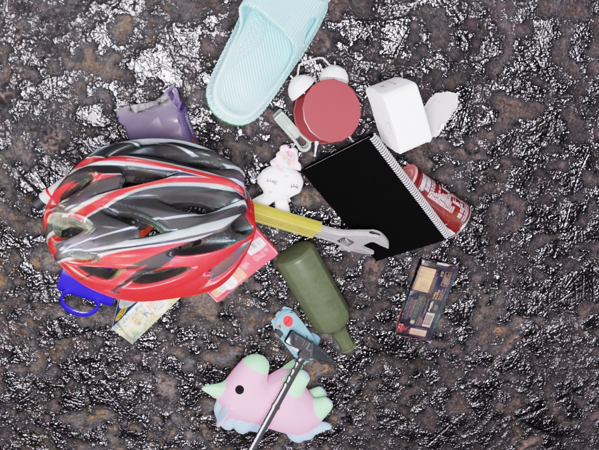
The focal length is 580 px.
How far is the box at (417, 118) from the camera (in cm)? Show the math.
Endpoints: (369, 102), (458, 102)
Physical size ≈ 13.4 cm
Apparent size = 458 - 369 = 89 px
Distance = focal length · physical size / apparent size = 580 · 13.4 / 89 = 87.3 cm
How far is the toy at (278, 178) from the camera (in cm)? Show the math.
Endpoints: (286, 144), (267, 205)
Physical size ≈ 10.1 cm
Apparent size = √((286 - 267)² + (205 - 144)²) = 64 px
Distance = focal length · physical size / apparent size = 580 · 10.1 / 64 = 91.5 cm
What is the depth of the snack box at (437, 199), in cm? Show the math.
Endpoints: (403, 167), (469, 219)
Physical size ≈ 13.6 cm
Apparent size = √((469 - 403)² + (219 - 167)²) = 84 px
Distance = focal length · physical size / apparent size = 580 · 13.6 / 84 = 93.9 cm
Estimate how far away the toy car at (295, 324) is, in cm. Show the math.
Endpoints: (286, 306), (317, 345)
Physical size ≈ 8.6 cm
Apparent size = √((317 - 286)² + (345 - 306)²) = 50 px
Distance = focal length · physical size / apparent size = 580 · 8.6 / 50 = 99.8 cm
